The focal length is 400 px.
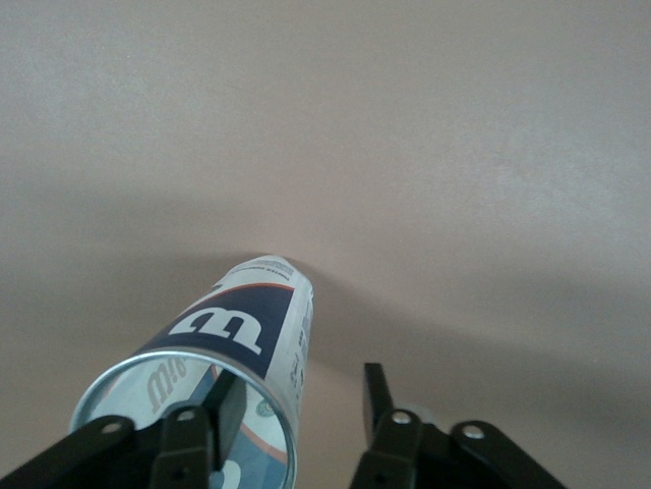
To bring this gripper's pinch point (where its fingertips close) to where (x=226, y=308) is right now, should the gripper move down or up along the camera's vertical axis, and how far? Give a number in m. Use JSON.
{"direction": "up", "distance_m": 0.036}

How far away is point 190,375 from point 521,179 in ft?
0.926

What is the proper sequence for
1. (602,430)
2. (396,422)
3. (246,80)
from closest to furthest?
(396,422) → (246,80) → (602,430)

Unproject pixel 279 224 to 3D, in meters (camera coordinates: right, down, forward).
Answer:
(-0.040, -0.020, 0.322)

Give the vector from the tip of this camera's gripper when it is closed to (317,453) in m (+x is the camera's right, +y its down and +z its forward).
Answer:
(0.001, 0.121, 0.187)

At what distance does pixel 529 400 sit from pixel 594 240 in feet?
0.487

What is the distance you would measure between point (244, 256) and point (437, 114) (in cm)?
19.2

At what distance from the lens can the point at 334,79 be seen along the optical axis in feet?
1.006

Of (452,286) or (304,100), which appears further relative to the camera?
(452,286)

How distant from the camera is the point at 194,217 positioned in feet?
1.053

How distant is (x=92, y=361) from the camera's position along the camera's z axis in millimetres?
338

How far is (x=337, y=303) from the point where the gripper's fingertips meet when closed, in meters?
0.170

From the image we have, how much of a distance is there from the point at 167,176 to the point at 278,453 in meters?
0.234

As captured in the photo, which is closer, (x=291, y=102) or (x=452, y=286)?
(x=291, y=102)

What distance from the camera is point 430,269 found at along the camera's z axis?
32.9cm

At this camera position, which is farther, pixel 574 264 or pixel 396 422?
pixel 574 264

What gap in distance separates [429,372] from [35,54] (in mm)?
408

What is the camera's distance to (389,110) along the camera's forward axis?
0.310 meters

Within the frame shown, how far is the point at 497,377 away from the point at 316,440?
169mm

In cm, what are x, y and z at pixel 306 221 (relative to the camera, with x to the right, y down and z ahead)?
(-1.8, -2.2, 32.2)

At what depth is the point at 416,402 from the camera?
1.132 ft

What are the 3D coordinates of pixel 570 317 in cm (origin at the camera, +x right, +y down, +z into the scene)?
(20.6, 5.8, 33.4)

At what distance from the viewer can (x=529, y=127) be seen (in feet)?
1.023

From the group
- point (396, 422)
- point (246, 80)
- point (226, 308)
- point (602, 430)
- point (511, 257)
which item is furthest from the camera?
point (602, 430)

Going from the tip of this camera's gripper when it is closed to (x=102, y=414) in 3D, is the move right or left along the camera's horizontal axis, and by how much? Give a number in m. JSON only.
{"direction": "left", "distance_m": 0.070}

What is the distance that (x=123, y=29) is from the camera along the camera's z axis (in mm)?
300

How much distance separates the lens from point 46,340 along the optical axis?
0.336 meters
